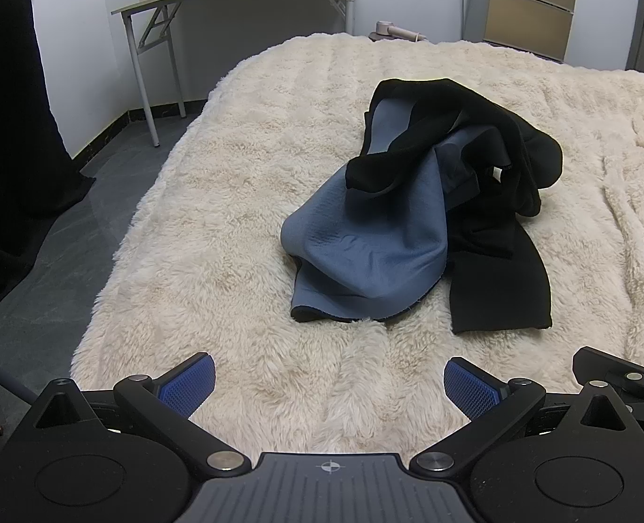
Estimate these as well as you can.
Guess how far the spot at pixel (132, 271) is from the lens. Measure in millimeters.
273 millimeters, roughly.
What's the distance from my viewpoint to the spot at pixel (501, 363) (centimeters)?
The camera is 21.5 centimeters from the spot at pixel (501, 363).
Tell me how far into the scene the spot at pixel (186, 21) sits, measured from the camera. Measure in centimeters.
Approximately 142.6 centimeters.
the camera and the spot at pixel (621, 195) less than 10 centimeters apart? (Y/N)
N
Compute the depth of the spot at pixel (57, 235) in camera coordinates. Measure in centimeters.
Around 111.9 centimeters.
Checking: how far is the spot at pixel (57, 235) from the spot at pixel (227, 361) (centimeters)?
135.7 centimeters
